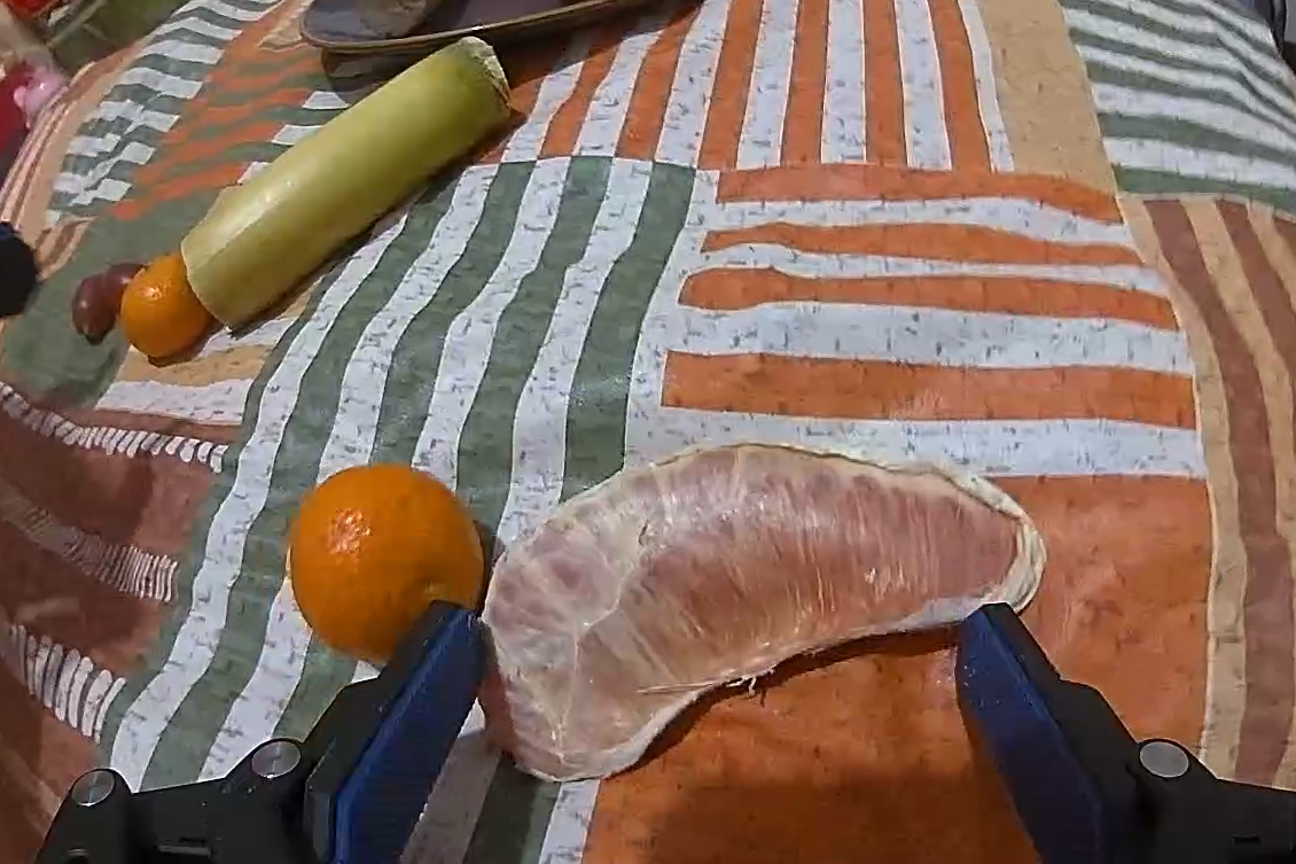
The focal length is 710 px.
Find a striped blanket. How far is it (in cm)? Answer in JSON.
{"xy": [924, 271], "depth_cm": 15.9}
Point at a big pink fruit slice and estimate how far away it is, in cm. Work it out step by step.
Location: (752, 592)
Edge pixels: (690, 448), (780, 665)
Span in the image = sqrt((780 - 690)**2 + (665 - 448)**2) = 235 px
Actual span ~ 4.0 cm
Distance = focal length * actual span / span in the image = 710 * 4.0 / 235 = 12.1 cm
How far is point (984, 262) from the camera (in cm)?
15.9
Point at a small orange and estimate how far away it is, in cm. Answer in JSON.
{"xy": [385, 558], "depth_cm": 10.8}
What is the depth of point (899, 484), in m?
0.12
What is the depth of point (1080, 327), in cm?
14.3
